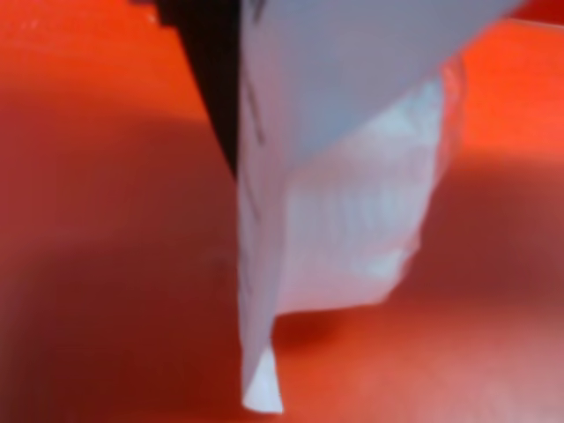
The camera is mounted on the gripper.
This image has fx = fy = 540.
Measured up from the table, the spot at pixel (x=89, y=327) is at 0.0 inches.
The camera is 4.0 inches above the table.
